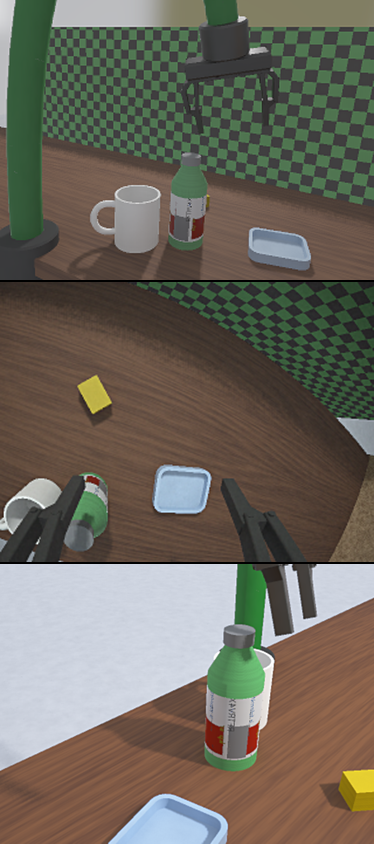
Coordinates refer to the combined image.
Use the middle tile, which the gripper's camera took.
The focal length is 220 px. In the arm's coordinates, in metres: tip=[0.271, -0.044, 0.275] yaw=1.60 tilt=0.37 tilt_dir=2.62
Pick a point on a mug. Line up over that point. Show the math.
Mug: pixel (37, 493)
Where the gripper would land: (129, 448)
Error right in the image ≈ -0.130 m
Error up in the image ≈ -0.048 m
Image right, in the arm's axes = (cos(yaw), sin(yaw)) = (cos(1.60), sin(1.60)) = (-0.029, 1.000)
Image up, in the arm's axes = (-sin(yaw), cos(yaw)) = (-1.000, -0.029)
Move = error right × image right + error up × image up = -0.130 × (-0.029, 1.000) + (-0.048) × (-1.000, -0.029) = (0.052, -0.129) m
New position = tip + move = (0.271, -0.044) + (0.052, -0.129) = (0.323, -0.173) m
Length of the move = √(0.052² + (-0.129)²) = 0.139 m
Lined up before moving (within 0.02 m)? 0.139 ≥ 0.02, so no
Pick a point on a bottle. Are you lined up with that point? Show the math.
Bottle: pixel (89, 514)
Where the gripper would land: (129, 448)
Error right in the image ≈ -0.054 m
Error up in the image ≈ -0.050 m
Image right, in the arm's axes = (cos(yaw), sin(yaw)) = (cos(1.60), sin(1.60)) = (-0.029, 1.000)
Image up, in the arm's axes = (-sin(yaw), cos(yaw)) = (-1.000, -0.029)
Move = error right × image right + error up × image up = -0.054 × (-0.029, 1.000) + (-0.050) × (-1.000, -0.029) = (0.052, -0.053) m
New position = tip + move = (0.271, -0.044) + (0.052, -0.053) = (0.323, -0.097) m
Length of the move = √(0.052² + (-0.053)²) = 0.074 m
Lined up (within 0.02 m)? 0.074 ≥ 0.02, so no
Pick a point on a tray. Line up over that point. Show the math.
Tray: pixel (180, 488)
Where the gripper would land: (129, 448)
Error right in the image ≈ 0.085 m
Error up in the image ≈ -0.069 m
Image right, in the arm's axes = (cos(yaw), sin(yaw)) = (cos(1.60), sin(1.60)) = (-0.029, 1.000)
Image up, in the arm's axes = (-sin(yaw), cos(yaw)) = (-1.000, -0.029)
Move = error right × image right + error up × image up = 0.085 × (-0.029, 1.000) + (-0.069) × (-1.000, -0.029) = (0.067, 0.087) m
New position = tip + move = (0.271, -0.044) + (0.067, 0.087) = (0.338, 0.043) m
Length of the move = √(0.067² + 0.087²) = 0.110 m
Lined up before moving (within 0.02 m)? 0.110 ≥ 0.02, so no
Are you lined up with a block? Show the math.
Block: pixel (94, 393)
Where the gripper would land: (129, 448)
Error right in the image ≈ -0.054 m
Error up in the image ≈ 0.082 m
Image right, in the arm's axes = (cos(yaw), sin(yaw)) = (cos(1.60), sin(1.60)) = (-0.029, 1.000)
Image up, in the arm's axes = (-sin(yaw), cos(yaw)) = (-1.000, -0.029)
Move = error right × image right + error up × image up = -0.054 × (-0.029, 1.000) + 0.082 × (-1.000, -0.029) = (-0.080, -0.056) m
New position = tip + move = (0.271, -0.044) + (-0.080, -0.056) = (0.191, -0.100) m
Length of the move = √((-0.080)² + (-0.056)²) = 0.098 m
Lined up (within 0.02 m)? 0.098 ≥ 0.02, so no
